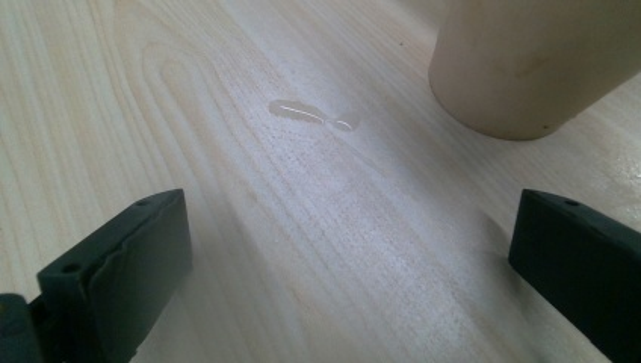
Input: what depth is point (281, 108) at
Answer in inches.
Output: That's 4.8 inches.
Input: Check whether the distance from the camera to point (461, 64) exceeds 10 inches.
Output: nope
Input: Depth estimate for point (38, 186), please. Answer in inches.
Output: Looks like 4.3 inches.
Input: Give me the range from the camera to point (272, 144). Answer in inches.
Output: 4.5 inches, roughly.
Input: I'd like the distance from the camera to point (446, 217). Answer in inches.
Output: Looks like 4.0 inches.
